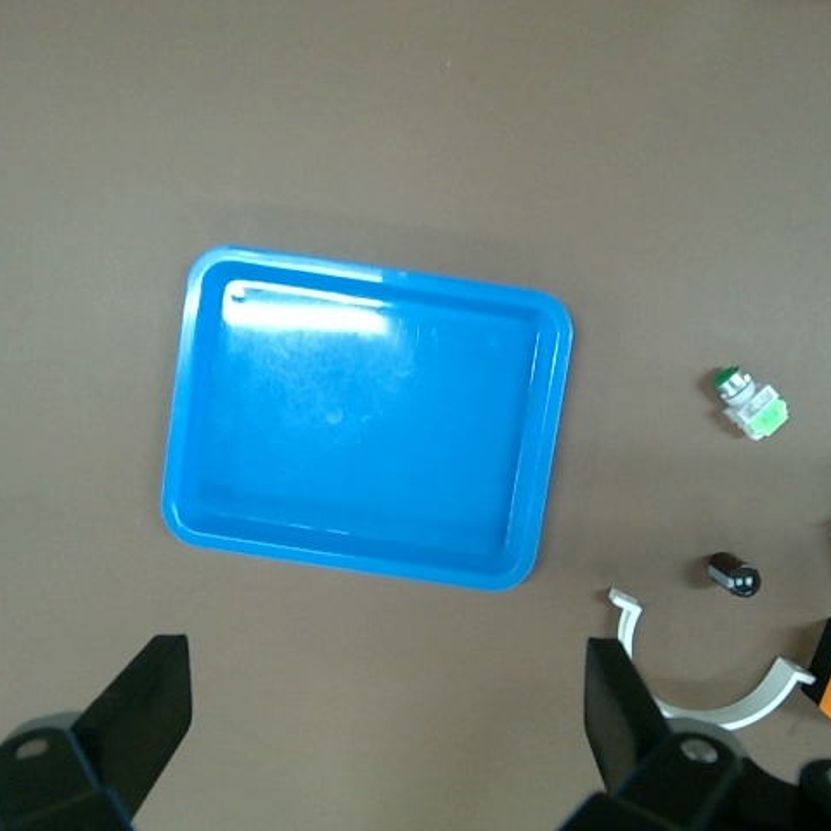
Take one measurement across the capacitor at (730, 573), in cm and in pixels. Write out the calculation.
Actual size ~ 4.9 cm
Endpoints: (709, 559), (757, 590)
Size in the image = sqrt((757 - 709)**2 + (590 - 559)**2) = 57 px
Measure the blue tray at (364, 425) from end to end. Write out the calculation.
Actual size ~ 33.2 cm
Endpoints: (175, 390), (553, 446)
Size in the image = sqrt((553 - 175)**2 + (446 - 390)**2) = 382 px
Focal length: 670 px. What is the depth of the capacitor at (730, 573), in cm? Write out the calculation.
Depth = focal length * actual size / size in the image = 670 * 4.9 / 57 = 57.6 cm
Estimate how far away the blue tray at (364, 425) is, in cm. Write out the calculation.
Depth = focal length * actual size / size in the image = 670 * 33.2 / 382 = 58.2 cm
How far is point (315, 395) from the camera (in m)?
0.60
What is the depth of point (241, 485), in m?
0.61
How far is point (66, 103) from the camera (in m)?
0.58
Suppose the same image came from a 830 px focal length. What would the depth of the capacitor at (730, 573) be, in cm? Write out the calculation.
Depth = focal length * actual size / size in the image = 830 * 4.9 / 57 = 71.4 cm
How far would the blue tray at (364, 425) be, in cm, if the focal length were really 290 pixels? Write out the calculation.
Depth = focal length * actual size / size in the image = 290 * 33.2 / 382 = 25.2 cm
